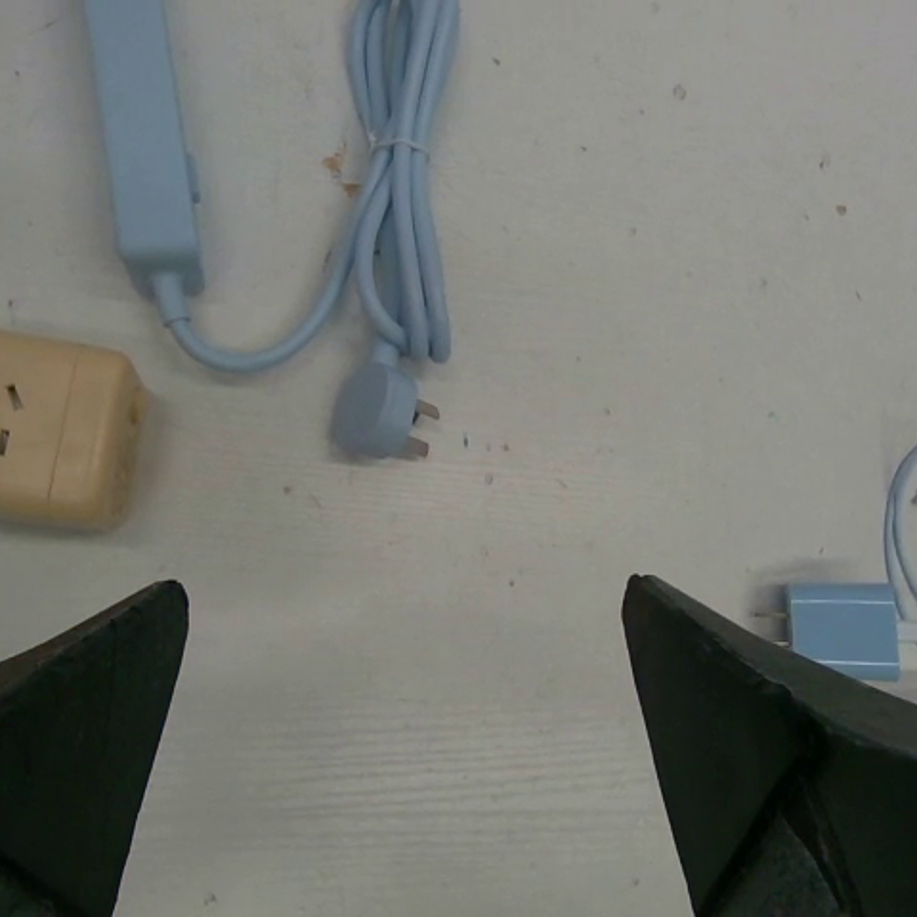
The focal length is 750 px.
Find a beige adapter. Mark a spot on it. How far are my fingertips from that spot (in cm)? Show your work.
Where the fingertips would meet: pixel (406, 587), depth ≈ 14.8 cm
Beige adapter: pixel (25, 425), depth ≈ 22.2 cm
Ahead = object depth - fingertip depth = 22.2 - 14.8 = 7.4 cm
Right of the fingertips ≈ -11.9 cm
Down from the fingertips ≈ -3.6 cm
Total distance = √(ahead² + right² + down²) = √(7.4² + (-11.9)² + (-3.6)²) = 14.5 cm
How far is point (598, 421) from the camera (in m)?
0.34
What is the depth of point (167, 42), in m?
0.27
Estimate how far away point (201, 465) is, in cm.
28.9
